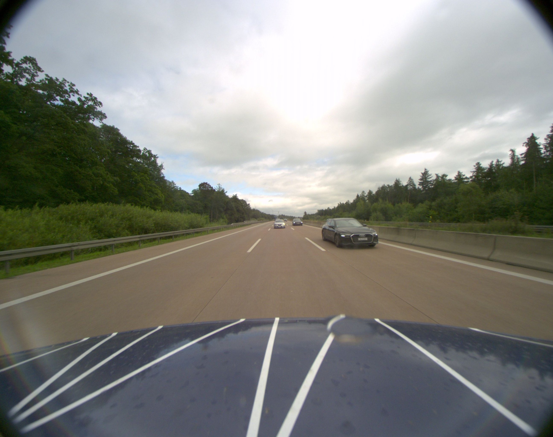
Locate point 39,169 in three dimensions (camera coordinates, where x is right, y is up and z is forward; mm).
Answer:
(-26897, 5773, 21961)

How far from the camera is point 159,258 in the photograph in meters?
8.96

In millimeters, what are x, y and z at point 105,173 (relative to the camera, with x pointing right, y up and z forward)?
(-27804, 7540, 31307)

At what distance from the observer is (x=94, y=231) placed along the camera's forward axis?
1451 centimetres

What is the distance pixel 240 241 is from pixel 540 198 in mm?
49926

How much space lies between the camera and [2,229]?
8953 mm

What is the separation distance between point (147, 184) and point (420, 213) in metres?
71.8

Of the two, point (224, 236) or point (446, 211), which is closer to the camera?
point (224, 236)

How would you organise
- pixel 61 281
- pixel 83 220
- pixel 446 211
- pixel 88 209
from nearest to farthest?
pixel 61 281 < pixel 83 220 < pixel 88 209 < pixel 446 211

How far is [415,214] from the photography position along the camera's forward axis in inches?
2273

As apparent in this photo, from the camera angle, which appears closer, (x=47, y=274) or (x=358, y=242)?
(x=47, y=274)

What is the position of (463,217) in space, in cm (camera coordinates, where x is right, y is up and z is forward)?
(4295, 63, 4481)

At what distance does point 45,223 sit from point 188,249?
8.17 meters

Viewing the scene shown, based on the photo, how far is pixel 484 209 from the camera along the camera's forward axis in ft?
130

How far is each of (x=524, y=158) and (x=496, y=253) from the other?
81.6 meters

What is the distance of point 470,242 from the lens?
687 centimetres

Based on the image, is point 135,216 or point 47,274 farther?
point 135,216

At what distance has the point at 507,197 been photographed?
119 feet

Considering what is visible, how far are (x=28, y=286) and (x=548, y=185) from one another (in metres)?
60.0

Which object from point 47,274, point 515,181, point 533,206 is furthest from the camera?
point 515,181

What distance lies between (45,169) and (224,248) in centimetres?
2722

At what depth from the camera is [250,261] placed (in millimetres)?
7684

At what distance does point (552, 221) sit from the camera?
28429 millimetres
